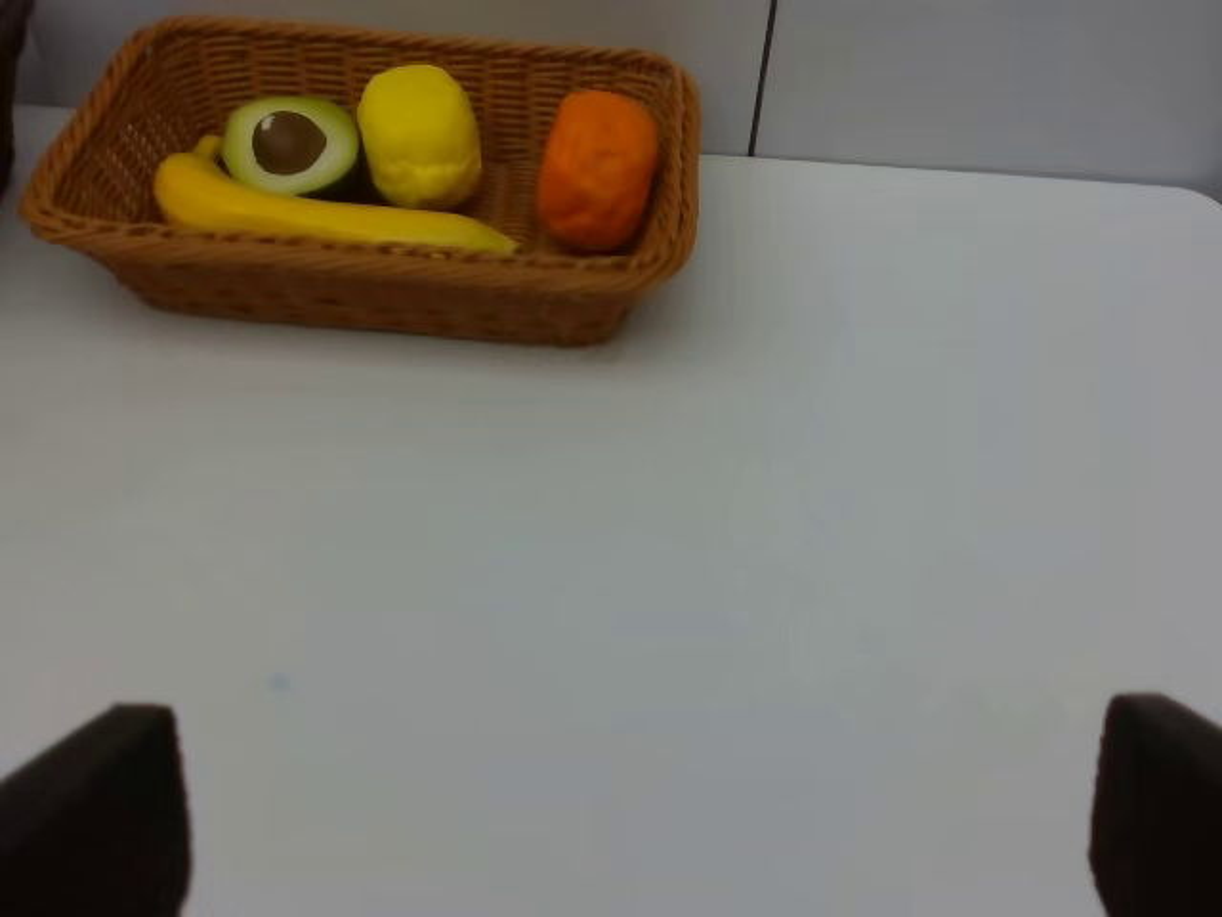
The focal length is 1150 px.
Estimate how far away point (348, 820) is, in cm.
39.1
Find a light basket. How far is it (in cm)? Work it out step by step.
Pixel: (363, 295)
Endpoints: (45, 154), (697, 206)
Span in the image = √((697 - 45)² + (206 - 154)²) = 654 px
Actual span ≈ 29.5 cm
Depth = focal length · actual span / span in the image = 1150 · 29.5 / 654 = 51.9 cm
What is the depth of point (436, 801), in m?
0.397
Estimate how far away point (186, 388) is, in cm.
52.8
